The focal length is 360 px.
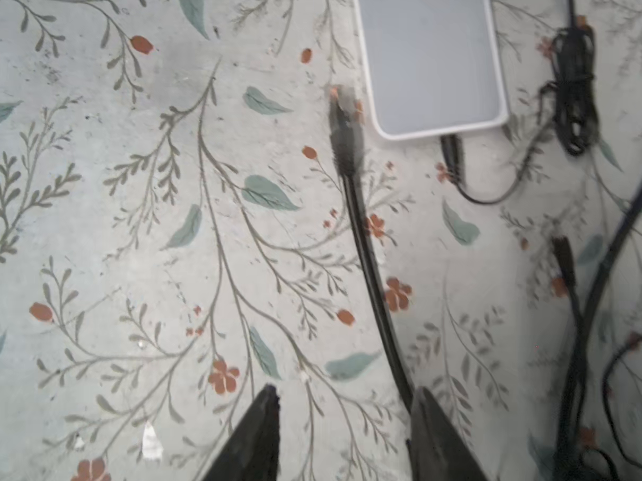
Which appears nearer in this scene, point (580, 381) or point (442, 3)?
point (442, 3)

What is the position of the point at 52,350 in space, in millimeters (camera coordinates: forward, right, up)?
(187, -128, -48)

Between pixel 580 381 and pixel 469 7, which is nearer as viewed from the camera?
pixel 469 7

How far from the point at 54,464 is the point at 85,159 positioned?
0.137m

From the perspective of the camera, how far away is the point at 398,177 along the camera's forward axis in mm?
190

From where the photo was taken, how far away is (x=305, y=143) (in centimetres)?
18.8

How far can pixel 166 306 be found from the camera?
7.41 inches

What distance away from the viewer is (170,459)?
0.191m

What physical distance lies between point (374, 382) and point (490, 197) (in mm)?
113

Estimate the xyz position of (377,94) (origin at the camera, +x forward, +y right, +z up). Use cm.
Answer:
(16.6, 2.7, 6.7)

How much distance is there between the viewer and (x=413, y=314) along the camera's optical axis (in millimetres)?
192

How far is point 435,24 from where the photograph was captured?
0.544 feet

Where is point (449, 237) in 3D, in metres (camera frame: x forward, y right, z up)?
(0.192, 0.070, 0.002)

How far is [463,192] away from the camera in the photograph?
0.179 m

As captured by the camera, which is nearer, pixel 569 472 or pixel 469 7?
pixel 469 7

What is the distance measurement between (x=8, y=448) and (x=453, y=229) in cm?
23.9

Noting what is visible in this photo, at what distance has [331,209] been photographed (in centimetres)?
18.9

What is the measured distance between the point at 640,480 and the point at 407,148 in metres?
0.217

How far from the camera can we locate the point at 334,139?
0.617 ft

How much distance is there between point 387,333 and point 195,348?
0.097 m

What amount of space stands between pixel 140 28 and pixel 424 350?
0.217 meters
